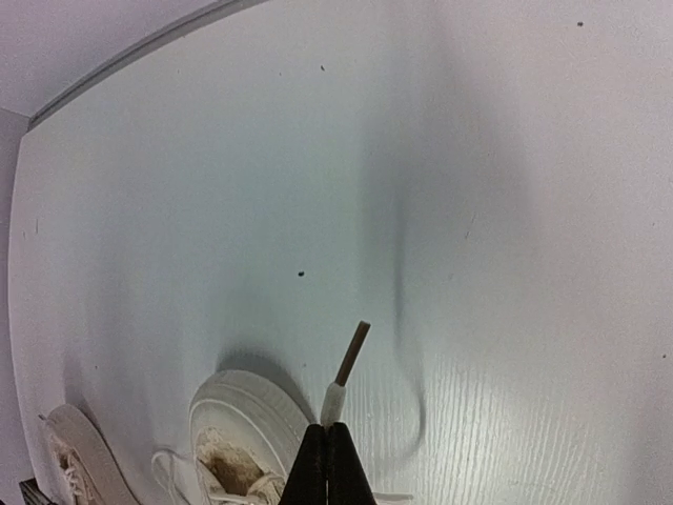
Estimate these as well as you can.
Say the depth of the spot at (94, 361).
Options: 119.0 inches | 58.3 inches | 14.0 inches | 28.6 inches
14.0 inches
Work out how far the spot at (459, 190) is from the camera's viewpoint.
Options: 33.0 inches | 16.9 inches | 8.7 inches
8.7 inches
Which is the closer of the two, the spot at (593, 194) or the spot at (239, 18)?
Options: the spot at (593, 194) | the spot at (239, 18)
the spot at (593, 194)
how far between the spot at (491, 349) and the spot at (399, 195)
Options: 2.1 inches | 4.6 inches | 1.0 inches
4.6 inches
In this picture, how far from the camera is the spot at (405, 336)?
Options: 4.2 inches | 19.4 inches | 9.0 inches
9.0 inches
What distance separates the spot at (399, 195) from the camera?
Options: 9.3 inches | 42.8 inches | 19.9 inches | 92.1 inches
9.3 inches
Tell me if the spot at (491, 349) is nearer to the camera than 14 inches.
Options: No | Yes
Yes
